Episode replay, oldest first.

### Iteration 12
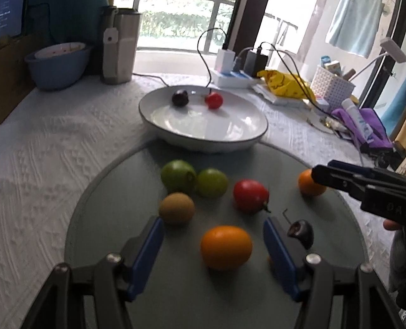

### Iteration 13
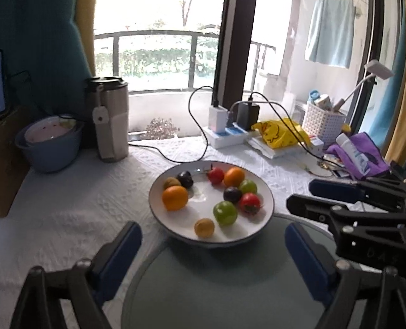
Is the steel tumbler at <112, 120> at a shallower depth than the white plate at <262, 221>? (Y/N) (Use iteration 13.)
N
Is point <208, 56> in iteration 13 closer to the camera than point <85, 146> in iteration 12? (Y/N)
N
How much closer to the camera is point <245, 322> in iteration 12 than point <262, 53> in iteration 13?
176.0cm
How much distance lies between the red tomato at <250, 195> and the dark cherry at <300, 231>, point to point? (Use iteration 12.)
Approx. 5.5cm
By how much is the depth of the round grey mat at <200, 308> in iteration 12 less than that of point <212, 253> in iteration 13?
11.2cm
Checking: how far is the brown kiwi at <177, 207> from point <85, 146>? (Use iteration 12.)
Approx. 14.7cm
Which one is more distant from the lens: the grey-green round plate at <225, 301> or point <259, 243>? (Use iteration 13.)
Point <259, 243>
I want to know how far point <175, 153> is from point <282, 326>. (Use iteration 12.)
Approx. 20.2cm
